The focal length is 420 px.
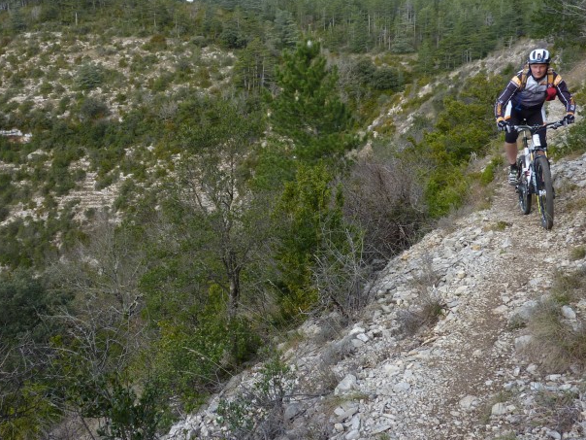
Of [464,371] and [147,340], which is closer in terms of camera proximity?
[464,371]

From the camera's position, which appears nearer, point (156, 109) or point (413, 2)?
point (156, 109)

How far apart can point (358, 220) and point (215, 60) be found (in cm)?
3250

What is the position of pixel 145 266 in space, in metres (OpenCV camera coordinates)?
(-3.95, 1.23, 11.03)

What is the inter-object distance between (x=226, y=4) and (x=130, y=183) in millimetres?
34300

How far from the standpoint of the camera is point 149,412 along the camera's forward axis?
310 centimetres

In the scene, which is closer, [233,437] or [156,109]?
[233,437]

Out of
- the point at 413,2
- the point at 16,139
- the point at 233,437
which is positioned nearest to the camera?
the point at 233,437

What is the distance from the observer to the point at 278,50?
3814 centimetres

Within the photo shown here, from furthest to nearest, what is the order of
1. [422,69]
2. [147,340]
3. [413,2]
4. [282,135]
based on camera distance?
[413,2], [422,69], [282,135], [147,340]

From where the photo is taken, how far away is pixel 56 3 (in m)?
39.6

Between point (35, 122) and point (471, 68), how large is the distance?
33299mm

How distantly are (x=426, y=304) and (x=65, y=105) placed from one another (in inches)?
1274

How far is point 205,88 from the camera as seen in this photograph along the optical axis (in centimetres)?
3200

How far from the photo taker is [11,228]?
2324 cm

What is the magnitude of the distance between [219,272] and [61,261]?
51.3ft

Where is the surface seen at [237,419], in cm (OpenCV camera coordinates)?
(-47, 162, 353)

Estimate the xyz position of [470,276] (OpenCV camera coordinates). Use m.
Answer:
(1.89, 0.59, 4.67)

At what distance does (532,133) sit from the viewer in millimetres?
4965

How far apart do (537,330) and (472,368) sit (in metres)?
0.54

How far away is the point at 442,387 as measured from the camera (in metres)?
3.22

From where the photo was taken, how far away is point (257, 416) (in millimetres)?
3658

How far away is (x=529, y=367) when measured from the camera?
310cm
